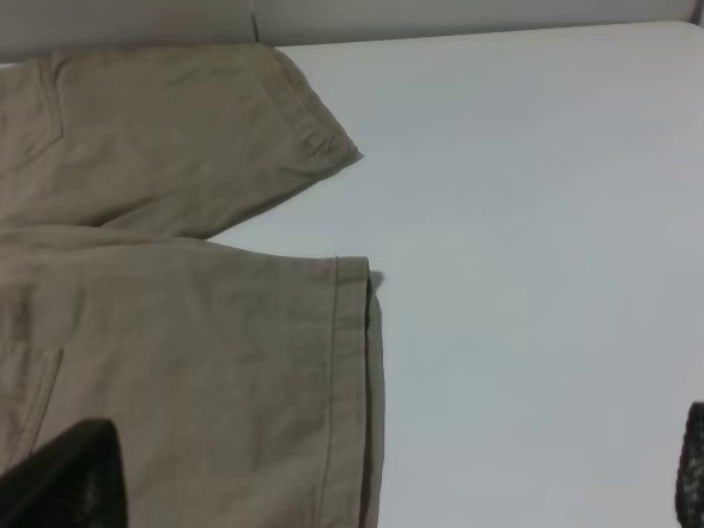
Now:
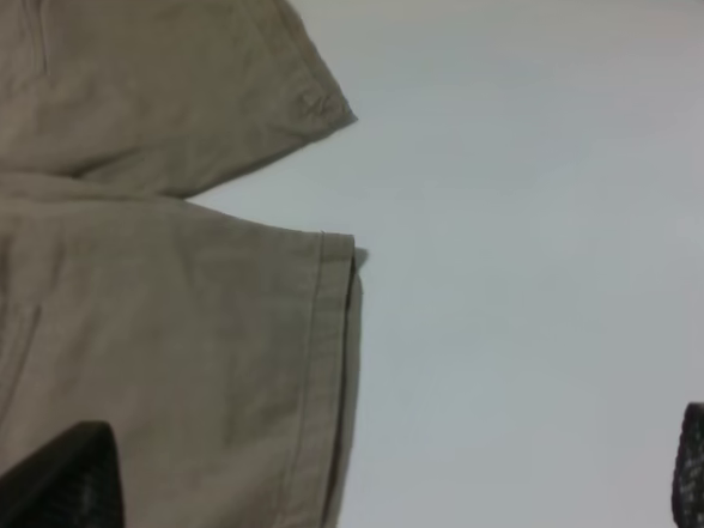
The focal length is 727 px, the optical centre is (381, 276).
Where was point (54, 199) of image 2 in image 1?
[74, 247]
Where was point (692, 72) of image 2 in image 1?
[686, 85]
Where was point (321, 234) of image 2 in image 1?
[335, 258]
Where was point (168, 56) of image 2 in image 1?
[179, 116]
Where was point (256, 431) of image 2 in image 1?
[284, 451]
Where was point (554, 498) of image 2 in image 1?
[600, 495]
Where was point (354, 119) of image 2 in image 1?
[361, 156]
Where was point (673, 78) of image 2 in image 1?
[667, 92]
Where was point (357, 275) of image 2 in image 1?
[374, 296]
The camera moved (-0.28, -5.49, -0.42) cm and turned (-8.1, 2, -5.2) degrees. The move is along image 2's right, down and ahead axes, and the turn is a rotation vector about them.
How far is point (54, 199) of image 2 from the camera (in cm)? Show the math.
In image 1: (74, 247)
Lens distortion: small
With the camera's turn undone = (74, 247) rotated by (8.1, -2, 5.2) degrees = (46, 112)
Disparity in y = 112 - 199 = -87 px
Pixels from centre = 112 - 276 = -164 px
Depth = (focal length * move down - pixels from centre * move ahead) / disparity = (727 * (-5.49) - (-164) * (-0.42)) / (-87) = (-3991.23 - 68.88) / (-87) = -4060.11 / (-87) = 46.7 cm
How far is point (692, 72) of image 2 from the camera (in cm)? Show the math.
In image 1: (686, 85)
Lens distortion: small
With the camera's turn undone = (686, 85) rotated by (8.1, -2, 5.2) degrees = (691, 3)
Disparity in y = 3 - 72 = -69 px
Pixels from centre = 3 - 276 = -273 px
Depth = (focal length * move down - pixels from centre * move ahead) / disparity = (727 * (-5.49) - (-273) * (-0.42)) / (-69) = (-3991.23 - 114.66) / (-69) = -4105.89 / (-69) = 59.5 cm
